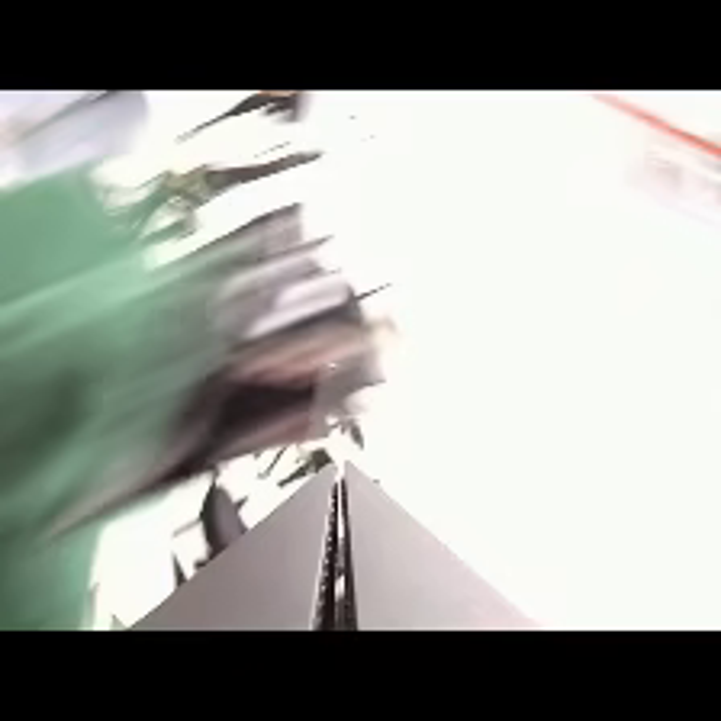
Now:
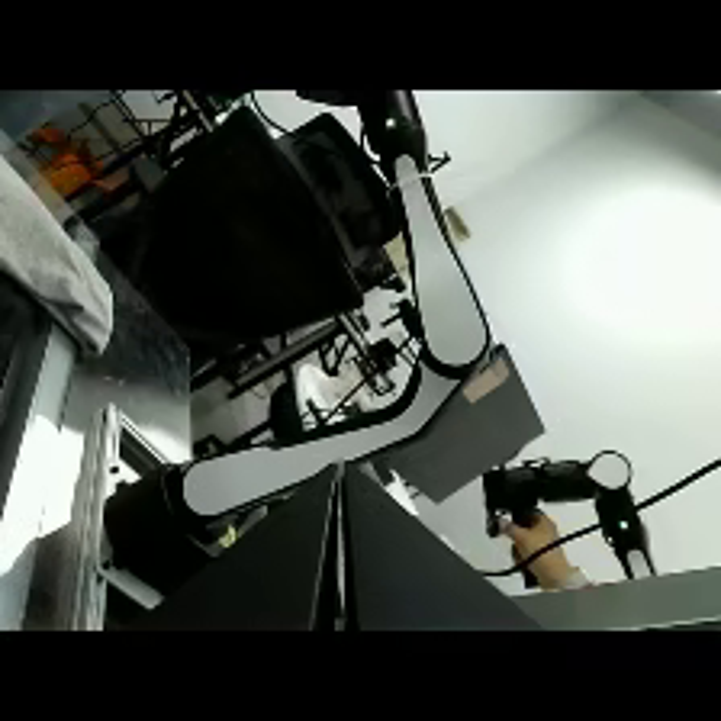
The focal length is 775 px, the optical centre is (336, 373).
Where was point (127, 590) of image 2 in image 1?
out of view
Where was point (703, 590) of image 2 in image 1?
out of view
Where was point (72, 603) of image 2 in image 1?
out of view
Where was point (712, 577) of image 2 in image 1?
out of view
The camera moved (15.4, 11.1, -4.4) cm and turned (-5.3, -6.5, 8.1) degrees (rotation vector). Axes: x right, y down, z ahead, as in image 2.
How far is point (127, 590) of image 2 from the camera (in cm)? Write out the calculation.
Same point in image 1: out of view, so can't triangulate
Estimated depth ≈ 71.8 cm
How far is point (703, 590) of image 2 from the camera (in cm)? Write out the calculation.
Same point in image 1: out of view, so can't triangulate
Estimated depth ≈ 42.0 cm
